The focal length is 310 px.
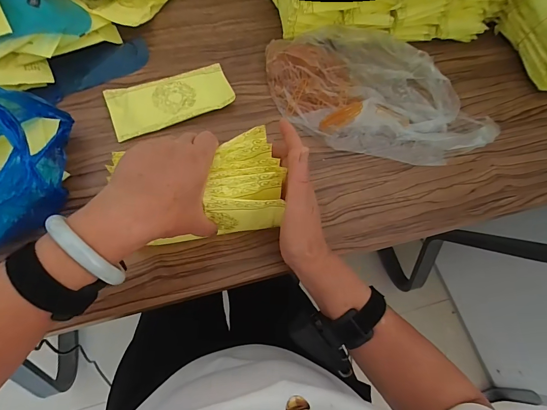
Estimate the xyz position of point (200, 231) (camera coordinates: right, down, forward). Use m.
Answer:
(-0.075, 0.027, 0.322)

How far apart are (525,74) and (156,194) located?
630mm

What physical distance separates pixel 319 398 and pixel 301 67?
42.8 centimetres

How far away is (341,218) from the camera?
40.5 cm

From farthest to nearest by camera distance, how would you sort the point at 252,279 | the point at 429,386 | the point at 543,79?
the point at 543,79 → the point at 252,279 → the point at 429,386

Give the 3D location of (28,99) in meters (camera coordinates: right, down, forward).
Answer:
(-0.298, -0.128, 0.382)

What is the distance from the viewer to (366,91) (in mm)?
445

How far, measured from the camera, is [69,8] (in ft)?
1.512

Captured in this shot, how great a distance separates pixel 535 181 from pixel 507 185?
4.0 centimetres

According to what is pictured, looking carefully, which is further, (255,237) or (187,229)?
(255,237)

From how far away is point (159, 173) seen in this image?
27.1 centimetres

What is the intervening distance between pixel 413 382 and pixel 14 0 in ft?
2.232

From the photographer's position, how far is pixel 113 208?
0.249m

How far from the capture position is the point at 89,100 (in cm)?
45.8

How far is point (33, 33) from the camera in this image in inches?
17.20

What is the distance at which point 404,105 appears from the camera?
46.9 centimetres

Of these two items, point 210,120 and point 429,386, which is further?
point 210,120

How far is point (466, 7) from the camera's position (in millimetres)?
517

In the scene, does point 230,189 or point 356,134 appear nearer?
point 230,189

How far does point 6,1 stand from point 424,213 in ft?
2.081

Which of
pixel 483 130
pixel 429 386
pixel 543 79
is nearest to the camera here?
pixel 429 386

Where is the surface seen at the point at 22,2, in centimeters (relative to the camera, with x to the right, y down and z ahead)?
(-34.7, -27.9, 43.4)

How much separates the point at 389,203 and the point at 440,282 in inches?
36.80
